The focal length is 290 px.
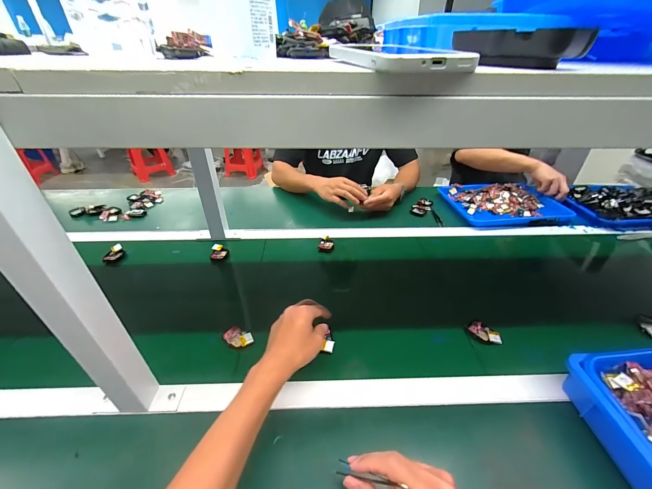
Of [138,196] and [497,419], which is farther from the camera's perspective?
[138,196]

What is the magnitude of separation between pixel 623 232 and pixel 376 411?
0.893 meters

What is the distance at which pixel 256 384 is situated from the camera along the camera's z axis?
349 millimetres

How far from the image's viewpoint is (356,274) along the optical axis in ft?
4.236

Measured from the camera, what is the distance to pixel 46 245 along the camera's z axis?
262 millimetres

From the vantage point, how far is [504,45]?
24.2cm

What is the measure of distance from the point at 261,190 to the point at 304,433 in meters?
0.828

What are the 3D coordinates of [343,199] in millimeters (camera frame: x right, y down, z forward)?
(48, -124, 798)

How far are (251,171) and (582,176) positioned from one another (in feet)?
8.627

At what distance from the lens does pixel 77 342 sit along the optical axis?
31.5 cm

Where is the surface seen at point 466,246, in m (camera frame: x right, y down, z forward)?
(0.380, 0.005, 0.777)

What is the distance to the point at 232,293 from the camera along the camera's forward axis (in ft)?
2.804

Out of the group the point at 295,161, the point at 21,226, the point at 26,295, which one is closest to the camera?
the point at 21,226

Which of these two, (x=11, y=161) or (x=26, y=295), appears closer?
(x=11, y=161)

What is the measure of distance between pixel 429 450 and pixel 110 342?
42.2 centimetres

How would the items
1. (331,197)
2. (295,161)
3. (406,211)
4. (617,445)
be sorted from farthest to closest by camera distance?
(295,161) → (406,211) → (331,197) → (617,445)

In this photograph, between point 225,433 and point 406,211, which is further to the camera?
point 406,211

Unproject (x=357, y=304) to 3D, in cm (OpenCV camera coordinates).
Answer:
(15.0, 28.1, 134.0)

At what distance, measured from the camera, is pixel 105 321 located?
1.082 ft

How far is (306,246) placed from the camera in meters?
0.737

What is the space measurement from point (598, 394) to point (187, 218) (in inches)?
38.59

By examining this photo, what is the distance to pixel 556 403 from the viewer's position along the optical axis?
0.424 metres

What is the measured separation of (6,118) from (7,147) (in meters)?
0.022
